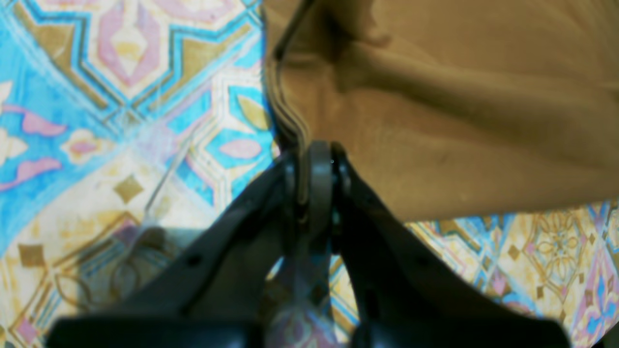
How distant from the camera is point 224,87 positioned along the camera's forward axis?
105 millimetres

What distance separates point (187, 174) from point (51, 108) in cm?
4.7

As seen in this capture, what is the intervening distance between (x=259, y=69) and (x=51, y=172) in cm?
8.1

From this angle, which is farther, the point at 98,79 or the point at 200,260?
the point at 98,79

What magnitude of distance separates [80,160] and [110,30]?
47mm

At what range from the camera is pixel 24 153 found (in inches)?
3.24

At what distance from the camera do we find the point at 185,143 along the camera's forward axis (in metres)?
0.098

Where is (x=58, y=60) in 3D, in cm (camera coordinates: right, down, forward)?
(-8.7, -3.9, 8.8)

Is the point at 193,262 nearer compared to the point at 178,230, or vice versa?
the point at 193,262

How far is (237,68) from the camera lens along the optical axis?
107 millimetres

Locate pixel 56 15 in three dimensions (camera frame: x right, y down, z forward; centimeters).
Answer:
(-8.9, -5.6, 8.8)

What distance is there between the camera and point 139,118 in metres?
0.094

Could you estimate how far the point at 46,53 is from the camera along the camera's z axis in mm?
86

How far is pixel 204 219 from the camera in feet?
0.321

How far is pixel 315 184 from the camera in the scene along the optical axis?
0.305ft

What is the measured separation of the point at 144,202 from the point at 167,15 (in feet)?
0.232

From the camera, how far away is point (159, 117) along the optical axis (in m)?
0.096

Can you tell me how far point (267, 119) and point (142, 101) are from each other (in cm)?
4.5

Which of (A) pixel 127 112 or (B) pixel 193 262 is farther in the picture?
(A) pixel 127 112

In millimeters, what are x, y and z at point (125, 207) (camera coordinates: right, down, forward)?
(-66, 11, 90)

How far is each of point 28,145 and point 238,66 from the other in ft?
0.244
